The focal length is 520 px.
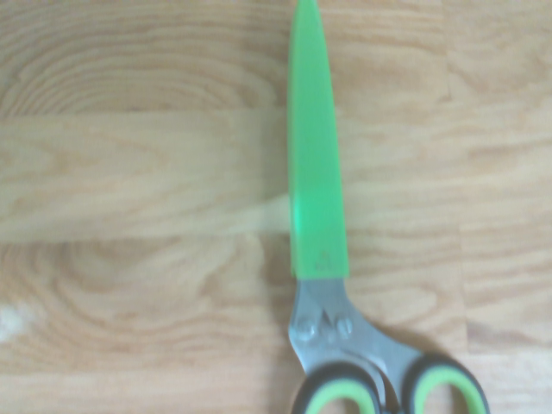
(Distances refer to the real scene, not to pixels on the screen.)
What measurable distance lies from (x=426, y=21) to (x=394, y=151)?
0.056 meters

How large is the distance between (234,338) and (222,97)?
0.320ft

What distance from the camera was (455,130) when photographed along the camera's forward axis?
0.215 metres

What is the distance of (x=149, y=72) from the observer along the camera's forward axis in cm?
21.5

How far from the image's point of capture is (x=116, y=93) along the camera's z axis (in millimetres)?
214

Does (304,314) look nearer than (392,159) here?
Yes

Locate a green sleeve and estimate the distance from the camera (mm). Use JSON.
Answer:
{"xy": [318, 189], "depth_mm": 186}

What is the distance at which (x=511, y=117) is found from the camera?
216mm

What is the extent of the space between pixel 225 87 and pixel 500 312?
14.3 cm

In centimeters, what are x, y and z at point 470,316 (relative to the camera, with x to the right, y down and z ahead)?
(7.7, 4.5, 20.9)

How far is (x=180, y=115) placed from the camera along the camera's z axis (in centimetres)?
21.4

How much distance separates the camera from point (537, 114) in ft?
0.709

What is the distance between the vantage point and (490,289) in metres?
0.210

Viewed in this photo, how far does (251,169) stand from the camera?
212 mm

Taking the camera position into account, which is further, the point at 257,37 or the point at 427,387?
the point at 257,37

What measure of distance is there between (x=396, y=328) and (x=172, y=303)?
8.9cm

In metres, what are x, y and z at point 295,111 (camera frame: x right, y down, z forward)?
(0.007, -0.033, 0.189)

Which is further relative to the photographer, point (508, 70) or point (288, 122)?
point (508, 70)
